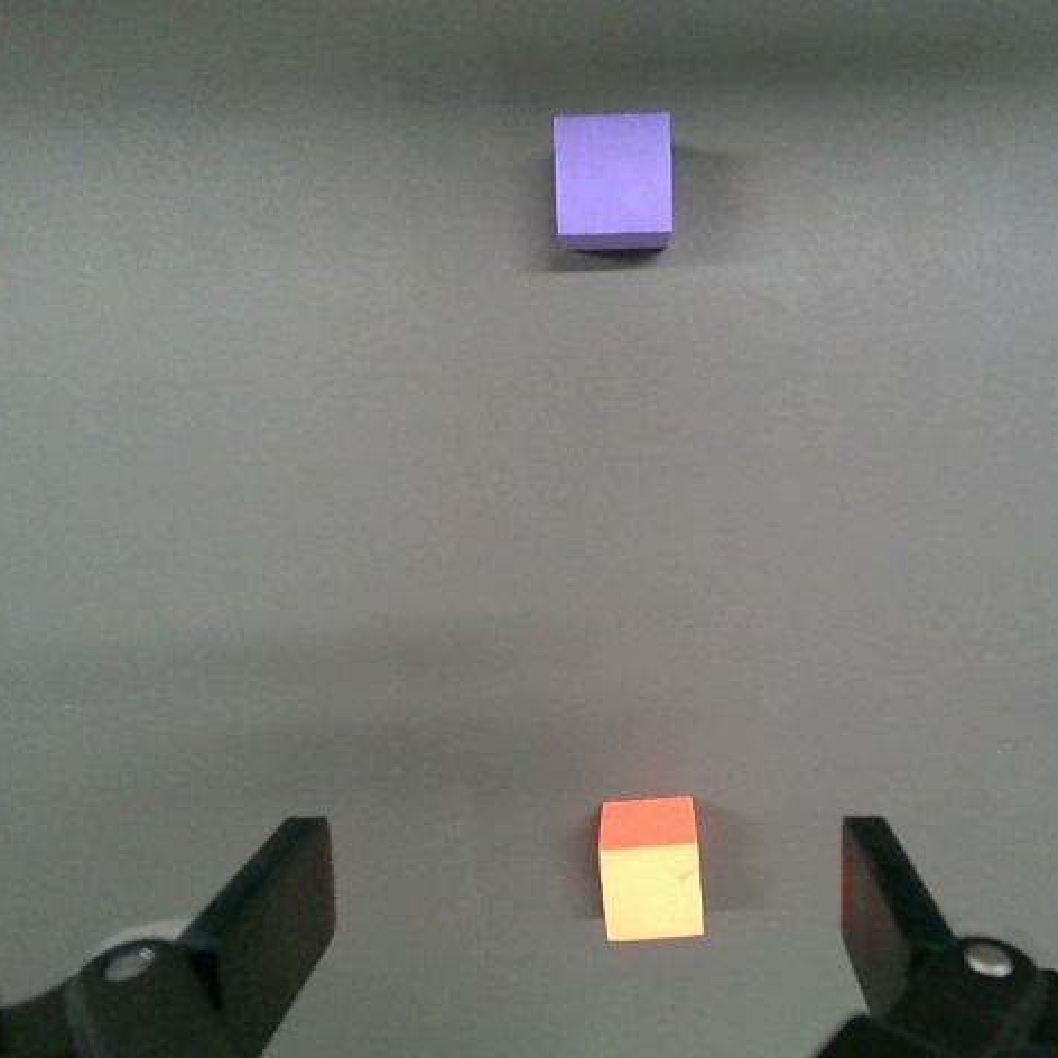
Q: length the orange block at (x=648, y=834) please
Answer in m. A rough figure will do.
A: around 0.08 m
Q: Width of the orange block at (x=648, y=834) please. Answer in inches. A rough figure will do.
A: 2 in
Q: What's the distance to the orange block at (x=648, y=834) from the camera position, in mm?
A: Roughly 538 mm from the viewpoint.
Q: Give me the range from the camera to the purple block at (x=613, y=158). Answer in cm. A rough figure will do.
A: Estimated at 46 cm.
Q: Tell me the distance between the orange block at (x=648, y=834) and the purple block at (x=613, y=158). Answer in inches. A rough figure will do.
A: About 16 in.
